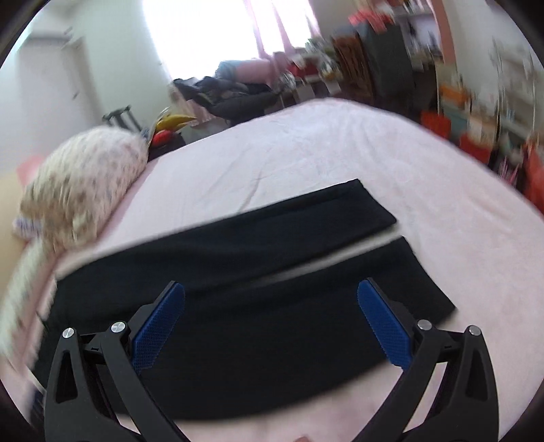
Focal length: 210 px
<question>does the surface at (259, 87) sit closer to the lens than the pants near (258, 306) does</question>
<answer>no</answer>
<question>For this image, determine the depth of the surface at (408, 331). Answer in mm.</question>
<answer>60 millimeters</answer>
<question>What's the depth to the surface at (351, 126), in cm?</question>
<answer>61.6 centimeters</answer>
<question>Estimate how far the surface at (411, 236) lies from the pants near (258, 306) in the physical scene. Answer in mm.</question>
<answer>248 millimeters</answer>
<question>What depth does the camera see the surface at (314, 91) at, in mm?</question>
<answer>1655 millimeters</answer>
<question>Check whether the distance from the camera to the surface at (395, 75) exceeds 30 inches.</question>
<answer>yes</answer>
